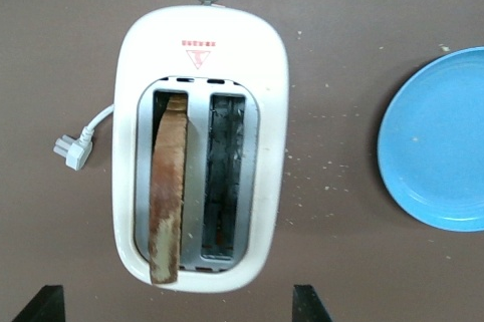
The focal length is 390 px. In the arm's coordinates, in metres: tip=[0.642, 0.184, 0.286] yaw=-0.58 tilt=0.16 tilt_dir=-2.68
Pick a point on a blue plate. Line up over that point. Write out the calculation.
Blue plate: pixel (449, 147)
Going straight down, the gripper lands at: (204, 189)
Error right in the picture ~ 0.257 m
Error up in the picture ~ -0.003 m
Picture right, in the arm's axes = (cos(yaw), sin(yaw)) = (cos(-0.58), sin(-0.58)) = (0.836, -0.548)
Picture up, in the arm's axes = (-sin(yaw), cos(yaw)) = (0.548, 0.836)
Move = error right * picture right + error up * picture up = 0.257 * (0.836, -0.548) + (-0.003) * (0.548, 0.836) = (0.213, -0.143) m
New position = tip + move = (0.642, 0.184) + (0.213, -0.143) = (0.855, 0.041) m
Distance to move = sqrt(0.213**2 + (-0.143)**2) = 0.257 m
Lined up before moving (within 0.02 m)? 0.257 >= 0.02, so no
